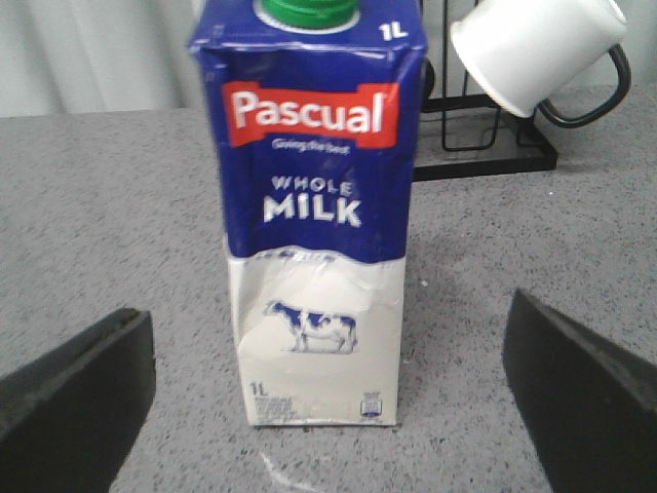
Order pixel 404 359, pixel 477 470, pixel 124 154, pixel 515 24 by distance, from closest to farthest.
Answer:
pixel 477 470 < pixel 404 359 < pixel 515 24 < pixel 124 154

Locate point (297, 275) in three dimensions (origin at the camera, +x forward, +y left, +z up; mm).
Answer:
(194, 12, -20)

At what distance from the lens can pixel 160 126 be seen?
0.533 meters

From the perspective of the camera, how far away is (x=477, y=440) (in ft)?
0.807

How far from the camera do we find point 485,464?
0.237m

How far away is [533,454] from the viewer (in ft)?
0.785

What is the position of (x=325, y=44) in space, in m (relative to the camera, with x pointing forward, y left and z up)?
(0.146, 0.001, 0.052)

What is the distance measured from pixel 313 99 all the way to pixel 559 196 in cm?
31.1

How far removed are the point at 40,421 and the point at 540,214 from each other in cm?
37.6

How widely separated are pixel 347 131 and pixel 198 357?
19.3 cm

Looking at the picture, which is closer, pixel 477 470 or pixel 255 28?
pixel 255 28

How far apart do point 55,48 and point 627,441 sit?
2.015 feet

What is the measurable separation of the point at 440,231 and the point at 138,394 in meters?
0.308

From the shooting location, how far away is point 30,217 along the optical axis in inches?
16.35

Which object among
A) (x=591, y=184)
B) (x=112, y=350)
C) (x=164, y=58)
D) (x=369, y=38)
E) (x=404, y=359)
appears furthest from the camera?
(x=164, y=58)

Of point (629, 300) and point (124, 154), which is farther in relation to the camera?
point (124, 154)

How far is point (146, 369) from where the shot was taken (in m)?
0.093

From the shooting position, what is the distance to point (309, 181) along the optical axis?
17.1cm

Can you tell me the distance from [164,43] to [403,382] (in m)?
0.442

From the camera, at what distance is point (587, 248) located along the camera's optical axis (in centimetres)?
35.1

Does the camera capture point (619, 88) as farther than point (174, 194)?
No

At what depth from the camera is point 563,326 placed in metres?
0.084

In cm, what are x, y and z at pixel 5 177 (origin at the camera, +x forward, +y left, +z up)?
(46.8, 29.8, 4.3)
